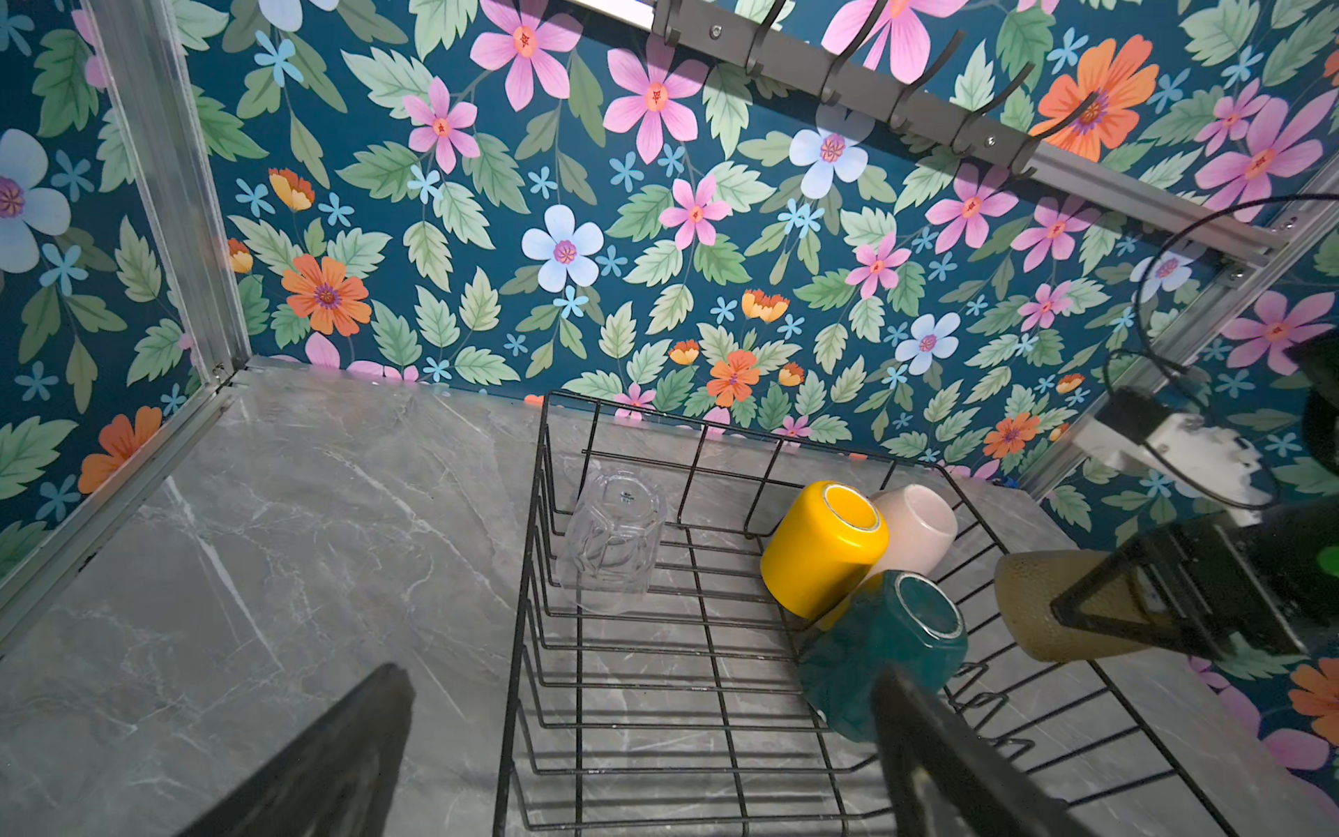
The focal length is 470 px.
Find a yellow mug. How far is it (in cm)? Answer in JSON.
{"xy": [830, 542], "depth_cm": 38.1}
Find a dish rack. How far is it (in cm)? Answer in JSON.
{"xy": [662, 734], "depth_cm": 34.8}
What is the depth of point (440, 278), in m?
0.522
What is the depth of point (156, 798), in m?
0.253
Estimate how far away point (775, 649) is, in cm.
42.8
